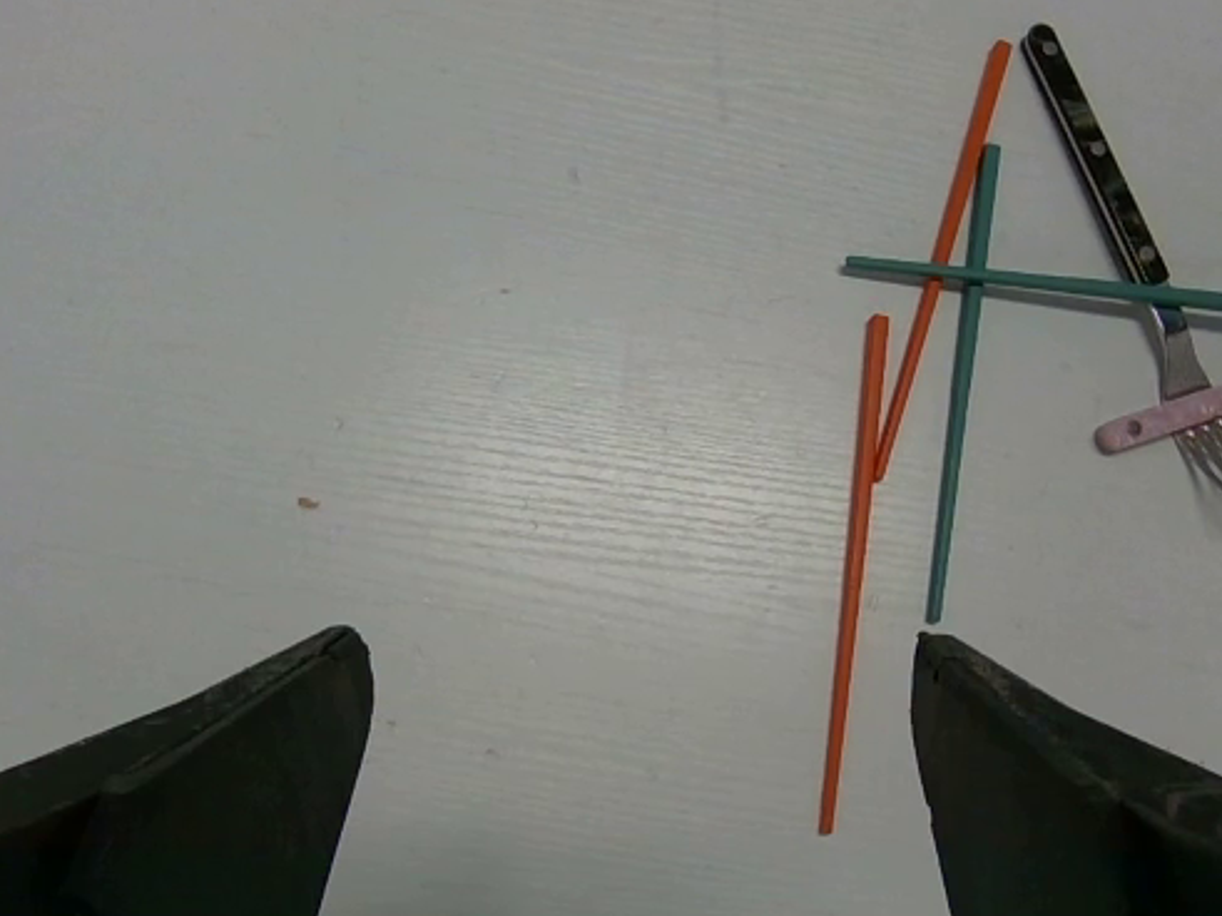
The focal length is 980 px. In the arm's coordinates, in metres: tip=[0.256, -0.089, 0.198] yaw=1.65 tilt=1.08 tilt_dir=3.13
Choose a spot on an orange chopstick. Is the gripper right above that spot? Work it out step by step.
Orange chopstick: pixel (991, 85)
Going straight down, the gripper lands at: (563, 694)
Error right in the image ≈ 0.160 m
Error up in the image ≈ 0.238 m
Image right, in the arm's axes = (cos(yaw), sin(yaw)) = (cos(1.65), sin(1.65)) = (-0.079, 0.997)
Image up, in the arm's axes = (-sin(yaw), cos(yaw)) = (-0.997, -0.079)
Move = error right · image right + error up · image up = 0.160 · (-0.079, 0.997) + 0.238 · (-0.997, -0.079) = (-0.250, 0.141) m
New position = tip + move = (0.256, -0.089) + (-0.250, 0.141) = (0.006, 0.052) m
Length of the move = √((-0.250)² + 0.141²) = 0.287 m
Lined up (within 0.02 m)? 0.287 ≥ 0.02, so no
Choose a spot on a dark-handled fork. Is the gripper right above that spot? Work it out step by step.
Dark-handled fork: pixel (1213, 446)
Going straight down, the gripper lands at: (563, 694)
Error right in the image ≈ 0.246 m
Error up in the image ≈ 0.097 m
Image right, in the arm's axes = (cos(yaw), sin(yaw)) = (cos(1.65), sin(1.65)) = (-0.079, 0.997)
Image up, in the arm's axes = (-sin(yaw), cos(yaw)) = (-0.997, -0.079)
Move = error right · image right + error up · image up = 0.246 · (-0.079, 0.997) + 0.097 · (-0.997, -0.079) = (-0.116, 0.238) m
New position = tip + move = (0.256, -0.089) + (-0.116, 0.238) = (0.140, 0.149) m
Length of the move = √((-0.116)² + 0.238²) = 0.265 m
Lined up (within 0.02 m)? 0.265 ≥ 0.02, so no
